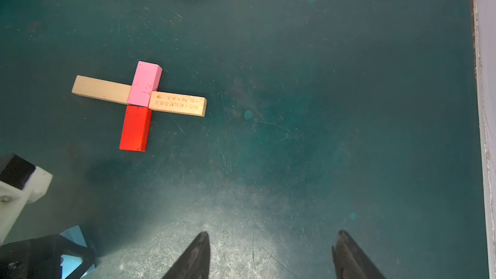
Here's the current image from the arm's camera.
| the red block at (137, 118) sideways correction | left 187 millimetres |
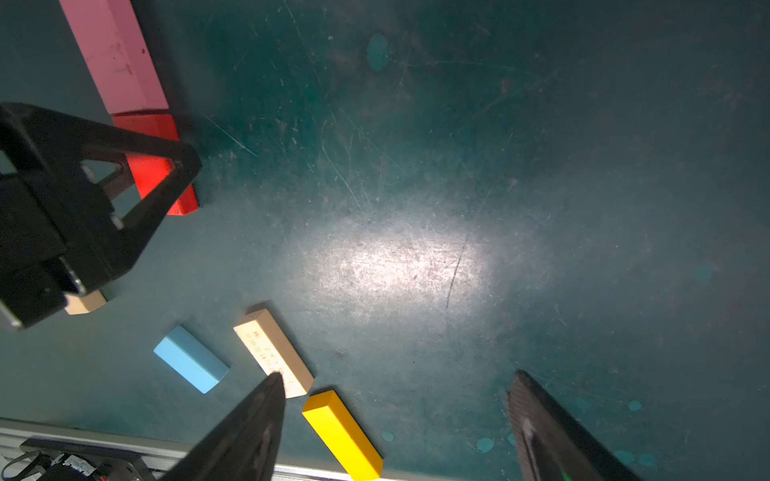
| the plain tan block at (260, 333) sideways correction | left 101 millimetres |
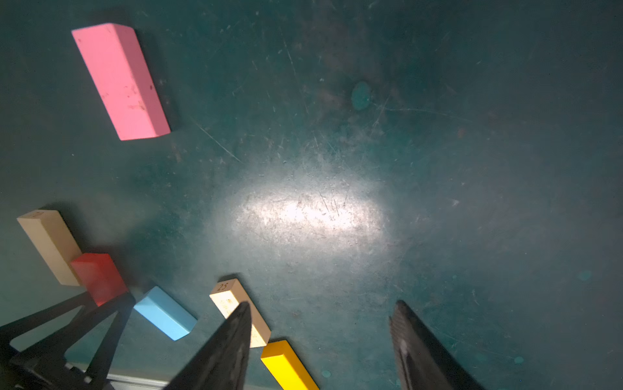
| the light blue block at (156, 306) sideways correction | left 165 millimetres |
